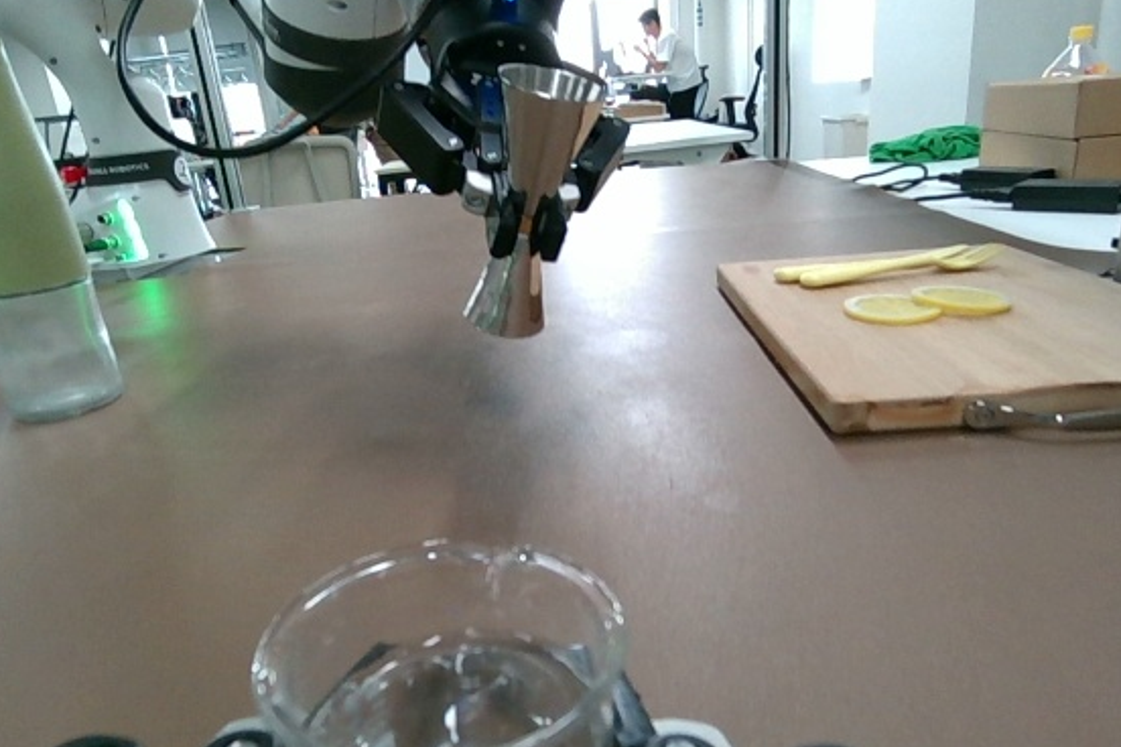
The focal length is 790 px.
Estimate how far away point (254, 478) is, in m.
0.390
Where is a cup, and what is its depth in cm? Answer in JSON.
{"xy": [441, 687], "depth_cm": 13.6}
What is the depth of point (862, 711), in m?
0.210
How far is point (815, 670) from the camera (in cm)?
22.6
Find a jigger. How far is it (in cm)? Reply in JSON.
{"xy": [535, 191], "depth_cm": 34.4}
